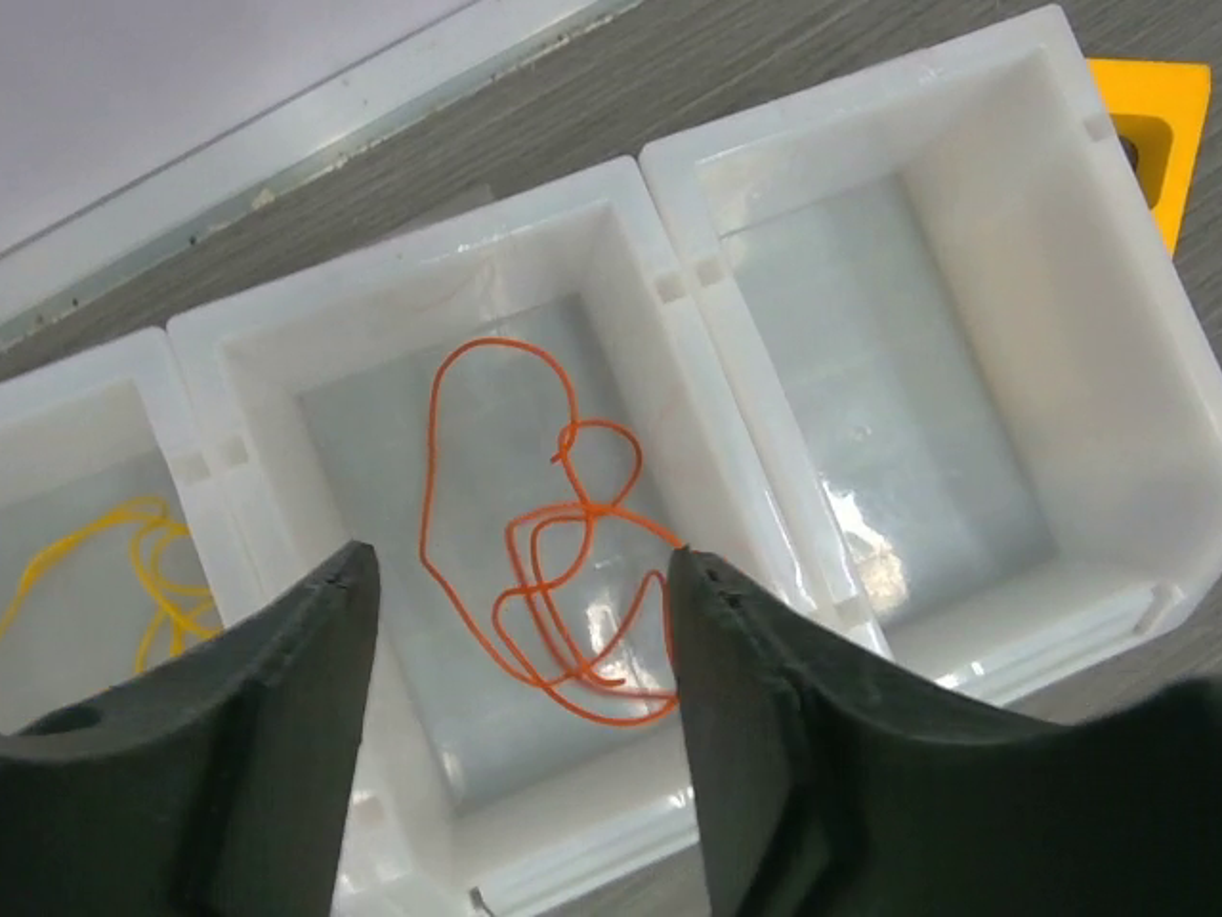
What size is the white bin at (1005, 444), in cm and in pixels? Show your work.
Physical size: about 18.1 cm
Opposite edges: (844, 78), (1098, 659)
Size in the image = sqrt((1098 - 844)^2 + (659 - 78)^2) = 634 px
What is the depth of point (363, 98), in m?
0.295
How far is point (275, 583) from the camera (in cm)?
19.0
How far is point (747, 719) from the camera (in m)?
0.095
